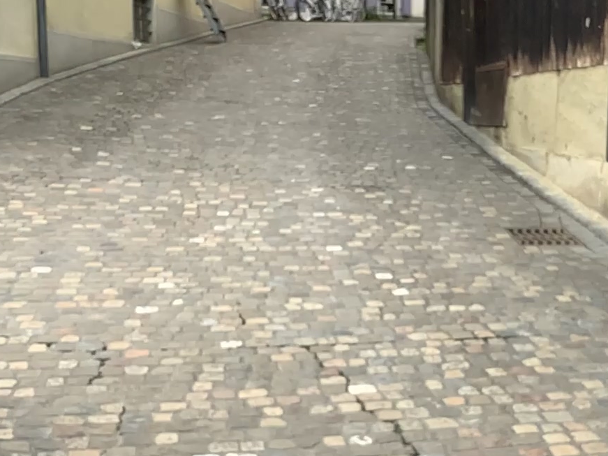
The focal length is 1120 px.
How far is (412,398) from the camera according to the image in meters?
4.03

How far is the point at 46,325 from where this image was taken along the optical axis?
4.82 meters

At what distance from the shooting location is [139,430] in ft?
12.3

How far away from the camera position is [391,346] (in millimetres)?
4609
